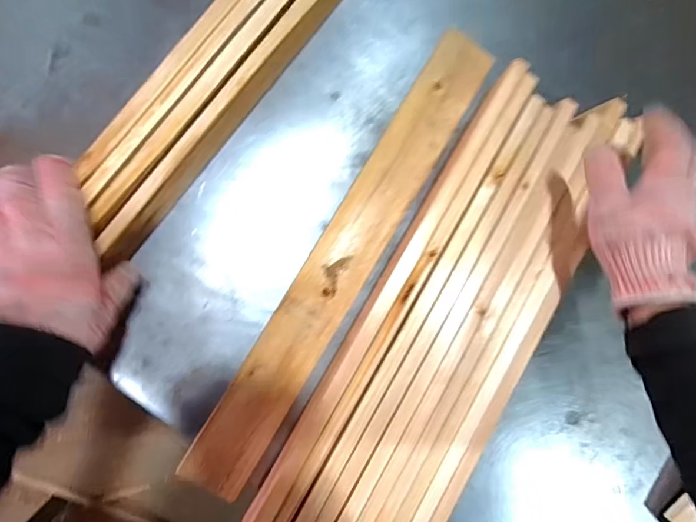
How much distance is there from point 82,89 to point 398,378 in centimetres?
38.1

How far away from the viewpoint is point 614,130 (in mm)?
433

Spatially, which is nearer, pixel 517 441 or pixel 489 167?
pixel 489 167

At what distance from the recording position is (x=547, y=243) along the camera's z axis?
0.416 meters

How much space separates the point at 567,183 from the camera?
16.57 inches

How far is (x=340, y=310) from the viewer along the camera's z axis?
1.368 ft

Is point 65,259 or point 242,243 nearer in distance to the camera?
point 65,259

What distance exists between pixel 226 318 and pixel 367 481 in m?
0.194

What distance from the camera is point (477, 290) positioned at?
0.398m

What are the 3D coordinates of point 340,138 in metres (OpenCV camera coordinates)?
(-0.008, -0.125, 0.446)

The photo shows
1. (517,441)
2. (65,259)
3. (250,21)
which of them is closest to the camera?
(65,259)

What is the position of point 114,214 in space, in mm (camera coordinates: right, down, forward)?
(-184, -37, 339)

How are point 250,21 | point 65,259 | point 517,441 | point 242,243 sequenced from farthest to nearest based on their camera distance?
point 517,441, point 242,243, point 250,21, point 65,259

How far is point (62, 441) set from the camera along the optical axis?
1020 mm

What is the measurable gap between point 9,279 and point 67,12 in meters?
0.262

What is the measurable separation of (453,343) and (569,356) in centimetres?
17.7

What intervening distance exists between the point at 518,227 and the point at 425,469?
0.235 meters

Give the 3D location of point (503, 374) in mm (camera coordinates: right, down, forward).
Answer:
(141, 104, 398)

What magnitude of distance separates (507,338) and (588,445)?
18.8 cm

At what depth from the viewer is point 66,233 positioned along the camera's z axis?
0.950 ft

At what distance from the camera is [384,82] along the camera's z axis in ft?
1.480

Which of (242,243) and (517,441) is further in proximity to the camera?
(517,441)

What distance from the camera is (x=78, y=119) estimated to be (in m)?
0.386
